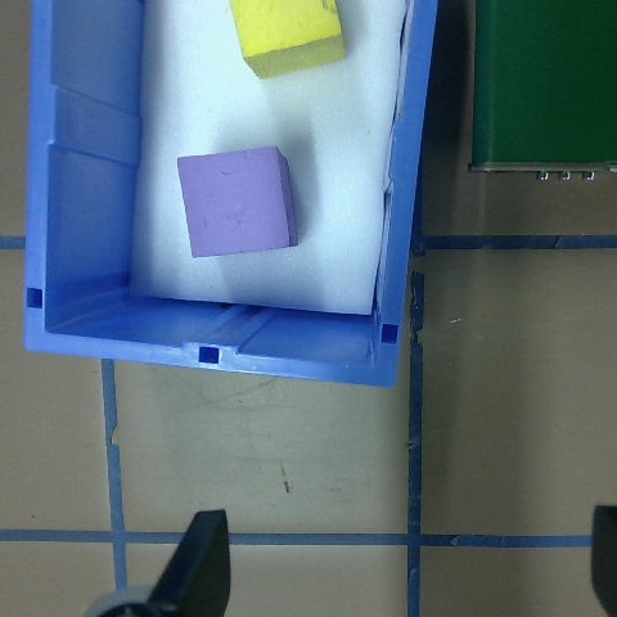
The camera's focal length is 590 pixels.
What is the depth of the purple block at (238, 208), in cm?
34.1
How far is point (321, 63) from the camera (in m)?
0.39
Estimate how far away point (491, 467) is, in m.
0.47
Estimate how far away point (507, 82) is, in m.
0.36
